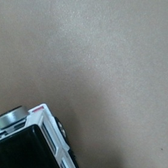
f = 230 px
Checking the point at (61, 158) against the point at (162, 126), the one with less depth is the point at (61, 158).
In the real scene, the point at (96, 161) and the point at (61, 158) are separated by 2.1 inches, point to point.
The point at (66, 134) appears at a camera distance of 7.1 inches.
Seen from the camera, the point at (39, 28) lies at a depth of 7.0 inches.
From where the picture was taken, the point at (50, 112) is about 6.9 inches away.
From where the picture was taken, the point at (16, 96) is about 7.0 inches away.
